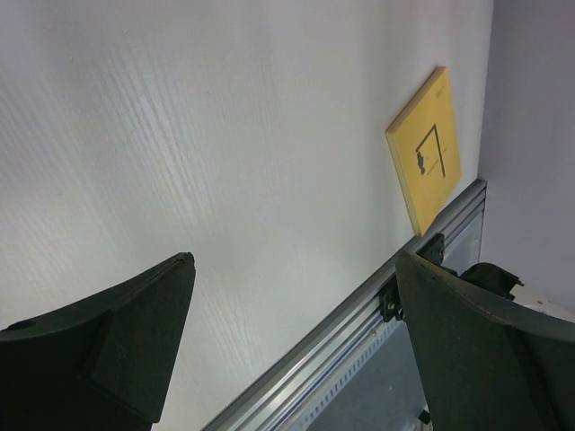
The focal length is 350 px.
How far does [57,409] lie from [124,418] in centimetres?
2.7

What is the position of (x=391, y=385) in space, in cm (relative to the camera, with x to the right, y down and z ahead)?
(19.4, 33.3, 68.4)

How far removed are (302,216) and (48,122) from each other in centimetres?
24.2

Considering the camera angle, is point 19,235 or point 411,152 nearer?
point 19,235

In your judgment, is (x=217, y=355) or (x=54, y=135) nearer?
(x=54, y=135)

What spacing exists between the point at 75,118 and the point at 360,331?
18.56 inches

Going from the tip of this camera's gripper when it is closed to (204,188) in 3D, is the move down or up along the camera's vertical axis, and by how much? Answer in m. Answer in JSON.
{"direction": "up", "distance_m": 0.042}

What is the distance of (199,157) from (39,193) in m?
0.110

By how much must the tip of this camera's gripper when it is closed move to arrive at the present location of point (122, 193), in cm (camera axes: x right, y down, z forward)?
(-12.1, -3.5, 9.7)

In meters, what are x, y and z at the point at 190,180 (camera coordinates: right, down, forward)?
(-0.081, -0.029, 0.280)

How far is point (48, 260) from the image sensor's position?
0.738 ft

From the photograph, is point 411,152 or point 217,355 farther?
point 411,152

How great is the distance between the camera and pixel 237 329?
360mm

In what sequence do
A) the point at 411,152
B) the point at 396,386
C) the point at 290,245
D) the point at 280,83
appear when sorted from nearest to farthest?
the point at 280,83 → the point at 290,245 → the point at 411,152 → the point at 396,386

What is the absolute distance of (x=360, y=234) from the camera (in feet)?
1.551

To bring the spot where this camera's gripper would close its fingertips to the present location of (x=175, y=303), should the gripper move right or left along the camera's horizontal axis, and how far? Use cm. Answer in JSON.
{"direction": "left", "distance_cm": 4.3}

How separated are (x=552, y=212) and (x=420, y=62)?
0.470 metres

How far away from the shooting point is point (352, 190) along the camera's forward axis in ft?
1.428

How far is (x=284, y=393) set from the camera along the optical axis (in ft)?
1.462

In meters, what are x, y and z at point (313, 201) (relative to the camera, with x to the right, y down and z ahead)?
(0.023, -0.016, 0.388)

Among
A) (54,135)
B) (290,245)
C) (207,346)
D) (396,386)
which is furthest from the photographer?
(396,386)

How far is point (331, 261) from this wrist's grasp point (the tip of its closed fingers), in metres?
0.301

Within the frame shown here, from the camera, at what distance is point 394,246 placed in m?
0.551

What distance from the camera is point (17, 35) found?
0.615 ft

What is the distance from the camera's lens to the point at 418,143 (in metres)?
0.491

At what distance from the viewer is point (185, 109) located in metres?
0.262

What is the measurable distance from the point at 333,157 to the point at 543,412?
0.345m
